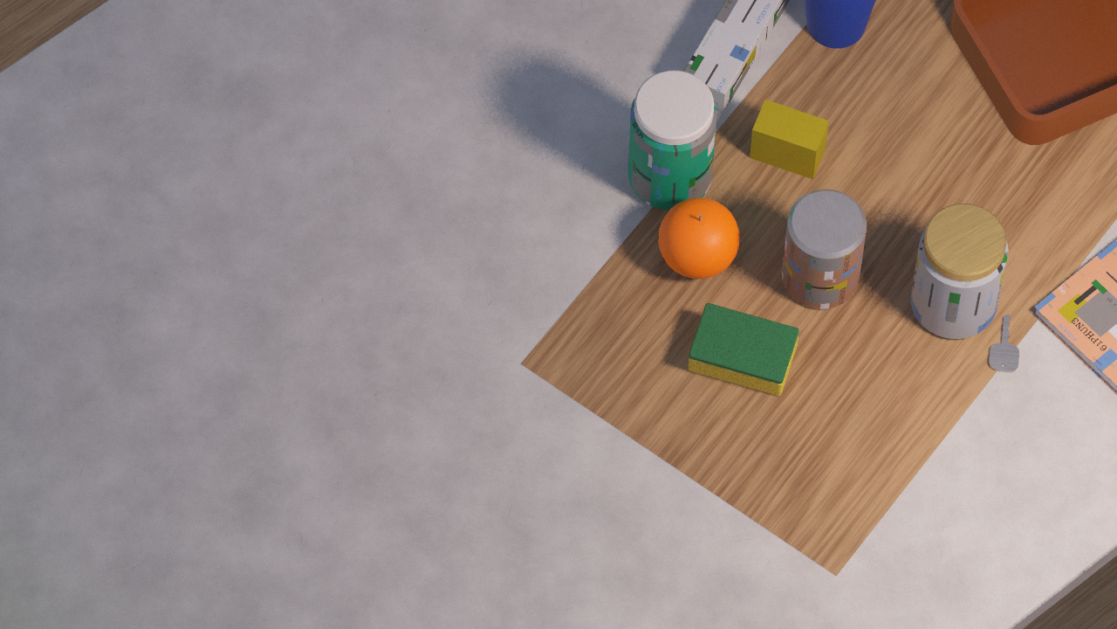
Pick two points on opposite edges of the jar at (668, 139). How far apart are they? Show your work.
Physical span ~ 8.0 cm
Endpoints: (629, 137), (714, 143)
Span in pixels = sqrt((714 - 629)**2 + (143 - 137)**2) = 85 px
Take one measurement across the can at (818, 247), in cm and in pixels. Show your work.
Physical span ~ 7.3 cm
Endpoints: (784, 244), (862, 253)
Span in pixels = sqrt((862 - 784)**2 + (253 - 244)**2) = 79 px
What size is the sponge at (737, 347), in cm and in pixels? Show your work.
Physical span ~ 9.4 cm
Endpoints: (695, 335), (790, 362)
Span in pixels = sqrt((790 - 695)**2 + (362 - 335)**2) = 99 px
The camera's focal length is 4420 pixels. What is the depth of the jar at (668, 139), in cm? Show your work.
Depth = focal length * physical span / span in pixels = 4420 * 8.0 / 85 = 416.0 cm
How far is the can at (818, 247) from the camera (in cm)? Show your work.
Depth = focal length * physical span / span in pixels = 4420 * 7.3 / 79 = 408.4 cm
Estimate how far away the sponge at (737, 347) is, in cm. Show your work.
Depth = focal length * physical span / span in pixels = 4420 * 9.4 / 99 = 419.7 cm
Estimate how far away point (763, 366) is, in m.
4.145
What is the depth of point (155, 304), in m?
4.208
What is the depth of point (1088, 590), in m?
5.085
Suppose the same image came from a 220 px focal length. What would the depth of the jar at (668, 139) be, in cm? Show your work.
Depth = focal length * physical span / span in pixels = 220 * 8.0 / 85 = 20.7 cm
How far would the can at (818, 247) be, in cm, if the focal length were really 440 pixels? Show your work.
Depth = focal length * physical span / span in pixels = 440 * 7.3 / 79 = 40.7 cm
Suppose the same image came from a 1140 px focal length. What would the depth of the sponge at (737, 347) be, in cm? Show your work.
Depth = focal length * physical span / span in pixels = 1140 * 9.4 / 99 = 108.2 cm
